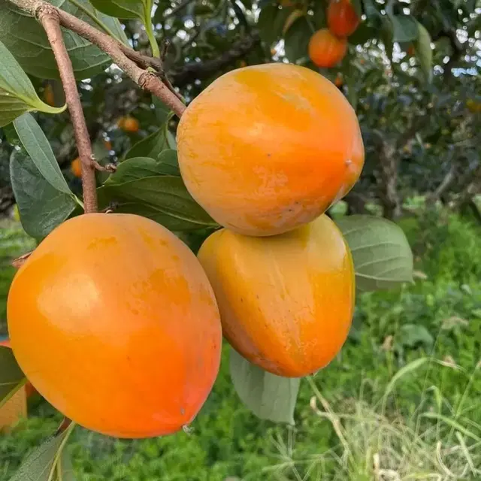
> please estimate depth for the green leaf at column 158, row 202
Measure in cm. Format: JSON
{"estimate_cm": 36.5}
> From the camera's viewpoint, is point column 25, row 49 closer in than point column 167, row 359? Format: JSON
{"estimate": false}
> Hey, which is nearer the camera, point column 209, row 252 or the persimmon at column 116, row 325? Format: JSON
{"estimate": "persimmon at column 116, row 325"}
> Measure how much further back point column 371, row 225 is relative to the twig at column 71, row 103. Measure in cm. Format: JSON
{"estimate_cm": 10.3}
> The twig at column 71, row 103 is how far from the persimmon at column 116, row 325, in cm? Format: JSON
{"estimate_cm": 9.4}
